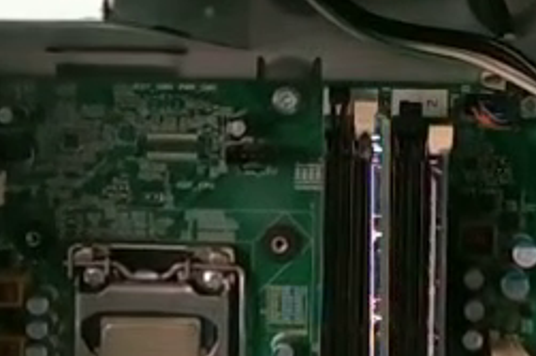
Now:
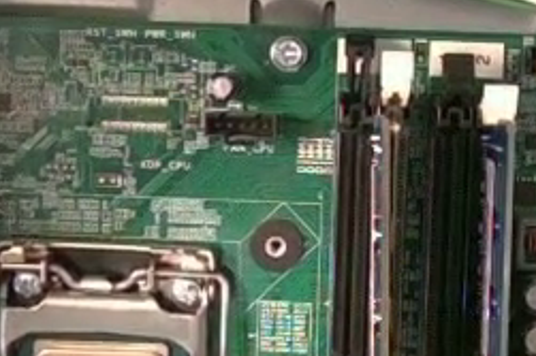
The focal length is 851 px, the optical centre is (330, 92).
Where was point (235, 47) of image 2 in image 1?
[246, 96]
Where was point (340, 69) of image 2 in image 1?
[325, 111]
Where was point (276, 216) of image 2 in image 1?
[279, 222]
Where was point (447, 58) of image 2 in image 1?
[403, 105]
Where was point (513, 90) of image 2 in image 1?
[449, 129]
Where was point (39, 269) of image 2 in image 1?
[103, 265]
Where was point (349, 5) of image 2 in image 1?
[331, 61]
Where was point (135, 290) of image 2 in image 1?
[175, 279]
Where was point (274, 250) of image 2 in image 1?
[278, 247]
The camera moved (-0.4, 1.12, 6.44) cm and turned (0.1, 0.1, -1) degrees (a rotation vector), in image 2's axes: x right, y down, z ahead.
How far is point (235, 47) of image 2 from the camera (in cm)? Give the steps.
In image 1: (246, 96)
Lens distortion: small
Corrected for the turn = (246, 96) rotated by (-0.1, -0.1, 1) degrees = (244, 96)
Disparity in y = 96 - 47 = 49 px
Pixels from centre = 96 - 92 = 4 px
Depth = (focal length * move down - pixels from centre * move ahead) / disparity = (851 * 1.12 - 4 * 6.44) / 49 = (953.12 - 25.76) / 49 = 927.36 / 49 = 18.9 cm
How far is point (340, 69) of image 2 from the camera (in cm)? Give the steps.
In image 1: (325, 111)
Lens distortion: small
Corrected for the turn = (325, 111) rotated by (-0.1, -0.1, 1) degrees = (323, 112)
Disparity in y = 112 - 69 = 43 px
Pixels from centre = 112 - 92 = 20 px
Depth = (focal length * move down - pixels from centre * move ahead) / disparity = (851 * 1.12 - 20 * 6.44) / 43 = (953.12 - 128.8) / 43 = 824.32 / 43 = 19.2 cm
